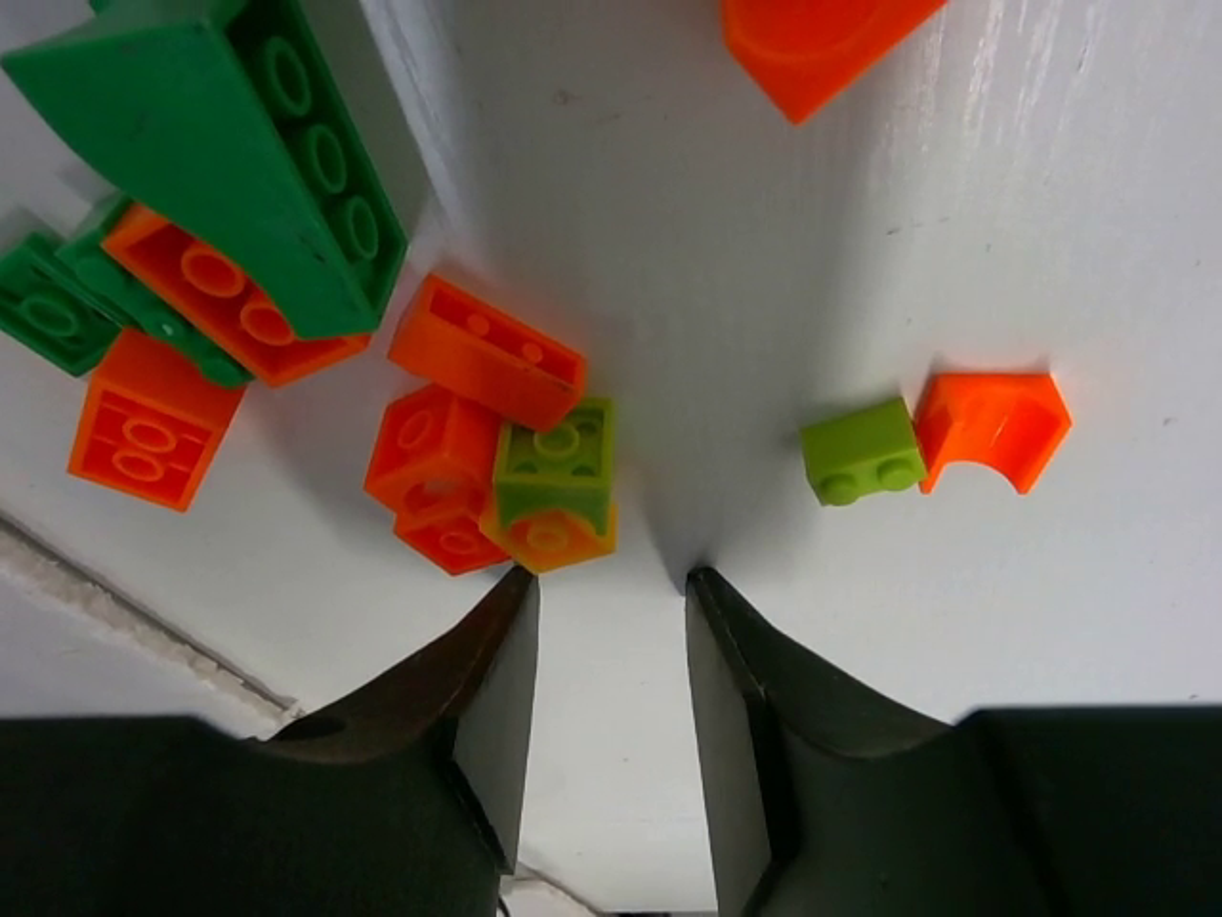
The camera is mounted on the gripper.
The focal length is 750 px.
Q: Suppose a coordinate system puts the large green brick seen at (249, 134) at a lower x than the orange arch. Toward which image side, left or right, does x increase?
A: right
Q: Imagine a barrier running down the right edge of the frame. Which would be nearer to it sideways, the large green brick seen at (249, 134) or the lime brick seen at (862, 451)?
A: the lime brick
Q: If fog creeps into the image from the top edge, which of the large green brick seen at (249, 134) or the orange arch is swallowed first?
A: the large green brick
